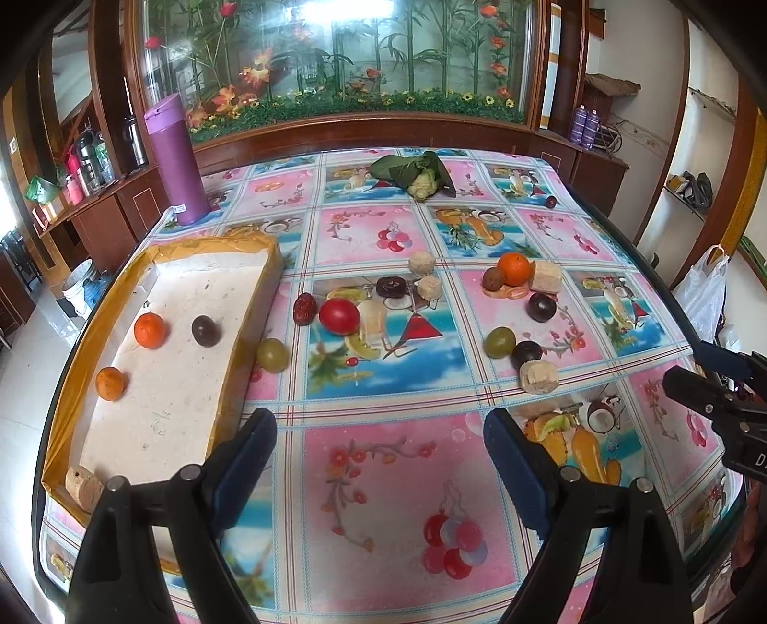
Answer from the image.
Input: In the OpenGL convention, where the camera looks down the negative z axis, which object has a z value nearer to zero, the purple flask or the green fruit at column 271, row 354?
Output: the green fruit
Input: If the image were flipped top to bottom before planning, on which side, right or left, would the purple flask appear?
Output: left
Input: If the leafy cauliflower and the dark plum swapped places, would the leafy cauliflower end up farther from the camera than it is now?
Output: no
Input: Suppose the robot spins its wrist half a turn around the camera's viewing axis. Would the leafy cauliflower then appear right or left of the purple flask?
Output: left
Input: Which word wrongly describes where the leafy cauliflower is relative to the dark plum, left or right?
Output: left
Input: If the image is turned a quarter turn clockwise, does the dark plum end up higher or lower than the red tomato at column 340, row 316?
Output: higher
